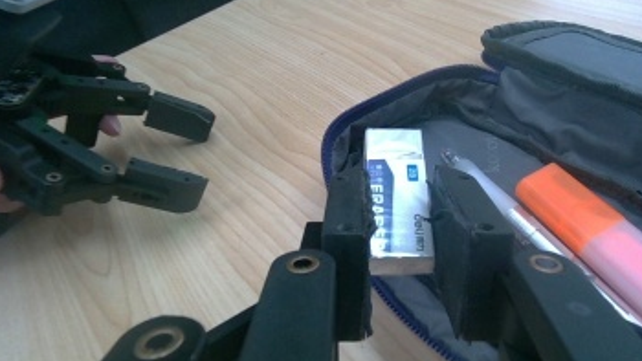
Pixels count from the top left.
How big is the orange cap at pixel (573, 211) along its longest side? 3.7cm
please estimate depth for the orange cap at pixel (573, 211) 16.8cm
